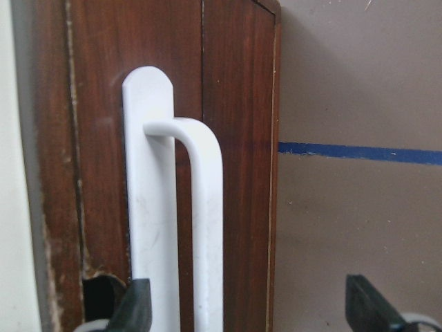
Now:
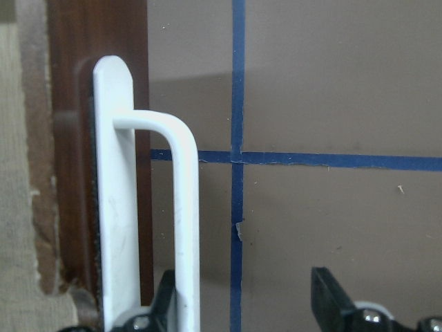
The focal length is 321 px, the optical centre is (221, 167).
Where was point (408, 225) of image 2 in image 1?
out of view
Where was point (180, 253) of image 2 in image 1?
moved
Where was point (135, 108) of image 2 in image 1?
moved
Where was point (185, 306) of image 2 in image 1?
moved
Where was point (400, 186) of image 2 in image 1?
out of view
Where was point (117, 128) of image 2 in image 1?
moved
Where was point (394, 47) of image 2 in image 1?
out of view
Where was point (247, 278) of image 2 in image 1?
out of view
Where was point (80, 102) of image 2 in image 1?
moved
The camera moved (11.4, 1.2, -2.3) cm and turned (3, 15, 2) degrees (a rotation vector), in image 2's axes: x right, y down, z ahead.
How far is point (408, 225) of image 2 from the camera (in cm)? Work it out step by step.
In image 1: out of view, so can't triangulate
Depth ≈ 23.2 cm
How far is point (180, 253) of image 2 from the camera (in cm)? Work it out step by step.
In image 1: it moved, so can't triangulate
Depth ≈ 12.6 cm
